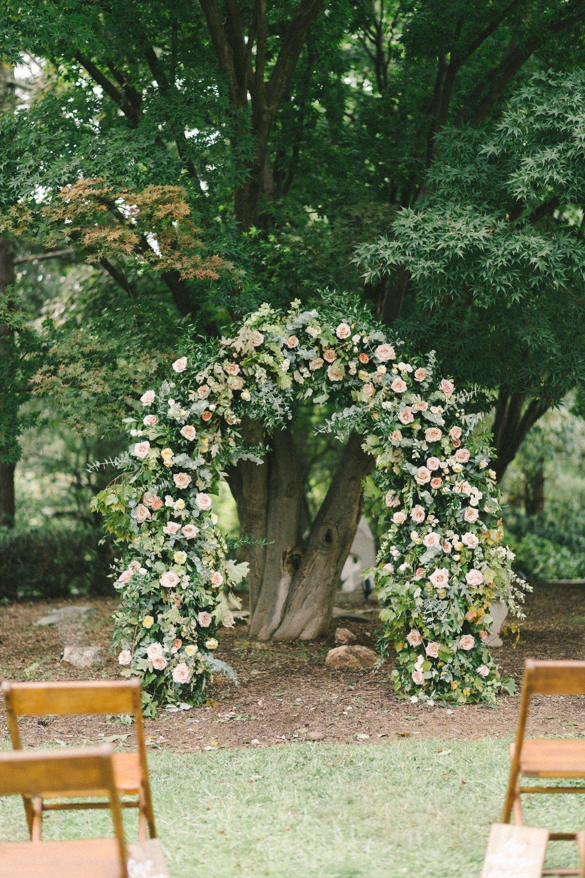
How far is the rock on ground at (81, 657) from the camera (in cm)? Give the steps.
Edge pixels: (62, 658), (106, 659)
Actual size ≈ 39.6 cm
Size in the image = √((106 − 62)² + (659 − 658)²) = 44 px
Focal length ≈ 820 px
Distance = focal length × actual size / size in the image = 820 × 39.6 / 44 = 738.0 cm
